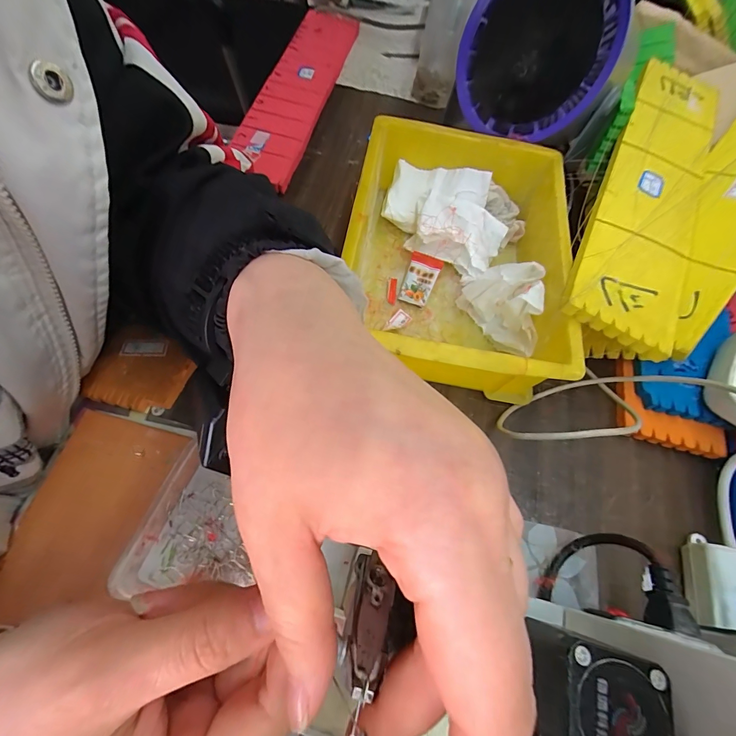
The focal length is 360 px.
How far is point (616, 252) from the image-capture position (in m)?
0.281

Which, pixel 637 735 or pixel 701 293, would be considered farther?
pixel 701 293

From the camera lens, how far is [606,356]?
13.02 inches

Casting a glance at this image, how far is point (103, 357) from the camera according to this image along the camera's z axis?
0.929ft

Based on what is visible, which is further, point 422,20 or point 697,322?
point 422,20

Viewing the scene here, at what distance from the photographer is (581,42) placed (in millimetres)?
348

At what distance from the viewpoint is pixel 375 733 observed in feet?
0.323

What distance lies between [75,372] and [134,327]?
58mm

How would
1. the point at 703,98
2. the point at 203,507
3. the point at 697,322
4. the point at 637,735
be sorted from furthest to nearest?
the point at 703,98
the point at 697,322
the point at 203,507
the point at 637,735

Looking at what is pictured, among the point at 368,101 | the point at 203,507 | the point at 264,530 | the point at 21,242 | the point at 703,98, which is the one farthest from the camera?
the point at 368,101

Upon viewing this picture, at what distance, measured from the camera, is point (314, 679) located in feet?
0.326

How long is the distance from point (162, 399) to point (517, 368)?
256 mm

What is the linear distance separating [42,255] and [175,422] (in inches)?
5.52

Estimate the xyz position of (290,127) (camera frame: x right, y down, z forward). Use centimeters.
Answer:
(-8.9, -27.6, 41.8)

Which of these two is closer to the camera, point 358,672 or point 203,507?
point 358,672

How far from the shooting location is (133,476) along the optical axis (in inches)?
10.16

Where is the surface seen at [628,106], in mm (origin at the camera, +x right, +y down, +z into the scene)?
(247, -248, 345)

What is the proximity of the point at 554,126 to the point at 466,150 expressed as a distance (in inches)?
3.24

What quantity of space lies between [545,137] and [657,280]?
0.589 ft

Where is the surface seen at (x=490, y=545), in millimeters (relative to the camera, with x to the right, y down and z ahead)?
(26, 38, 78)

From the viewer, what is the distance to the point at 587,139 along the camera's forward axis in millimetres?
364

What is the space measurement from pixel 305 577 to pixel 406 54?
681 mm

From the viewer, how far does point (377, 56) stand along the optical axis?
52.4 centimetres
